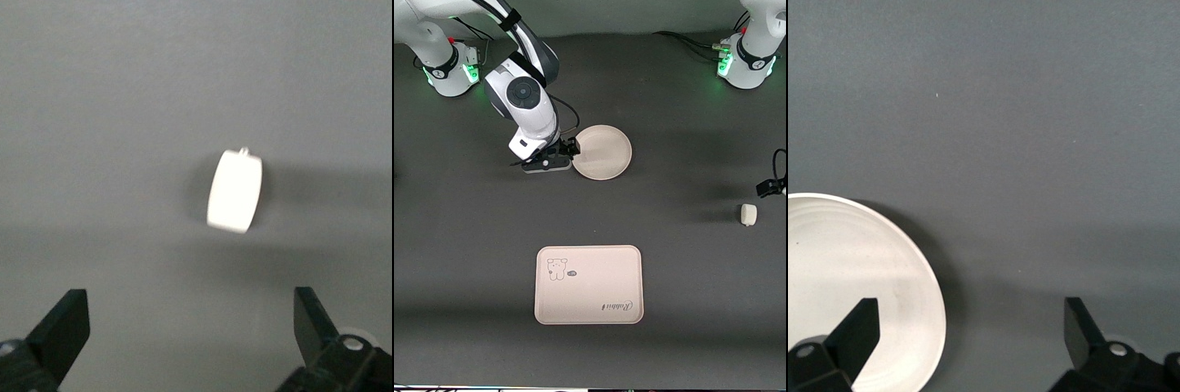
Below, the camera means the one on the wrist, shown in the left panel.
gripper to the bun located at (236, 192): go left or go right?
My answer: right.

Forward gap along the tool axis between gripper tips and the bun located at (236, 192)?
The bun located at (236, 192): 0.108 meters.

